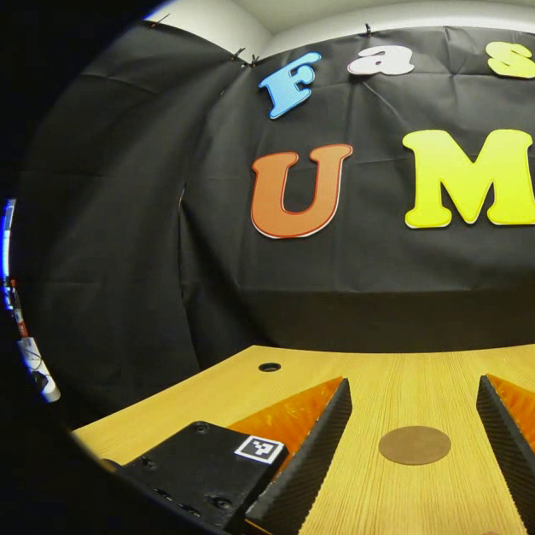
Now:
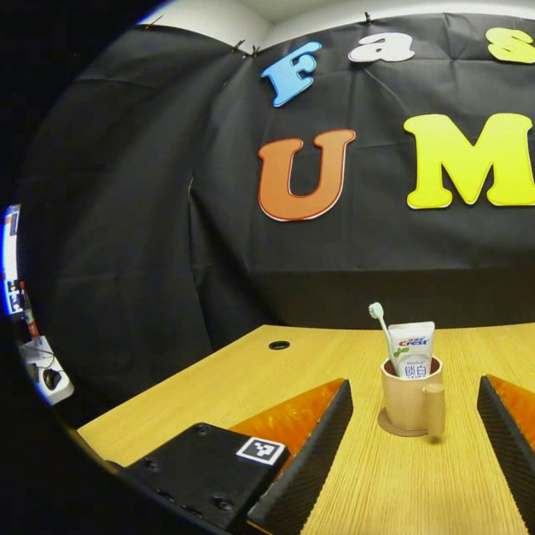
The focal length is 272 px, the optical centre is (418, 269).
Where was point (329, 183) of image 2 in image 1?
[325, 200]
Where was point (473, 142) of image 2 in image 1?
[472, 159]
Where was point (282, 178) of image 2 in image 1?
[275, 193]
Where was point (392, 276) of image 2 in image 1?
[388, 298]
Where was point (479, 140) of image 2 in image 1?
[478, 157]
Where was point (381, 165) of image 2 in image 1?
[379, 181]
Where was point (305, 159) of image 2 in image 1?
[299, 174]
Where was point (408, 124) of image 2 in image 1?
[407, 139]
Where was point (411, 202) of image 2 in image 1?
[409, 221]
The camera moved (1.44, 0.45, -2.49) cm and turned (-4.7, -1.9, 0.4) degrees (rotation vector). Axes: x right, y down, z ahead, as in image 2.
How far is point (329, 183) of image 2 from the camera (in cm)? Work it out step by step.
Match in image 1: (325, 200)
Lens distortion: too large to triangulate
Estimated depth ≈ 63.5 cm
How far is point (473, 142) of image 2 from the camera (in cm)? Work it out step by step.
Match in image 1: (472, 159)
Lens distortion: too large to triangulate
Estimated depth ≈ 62.2 cm
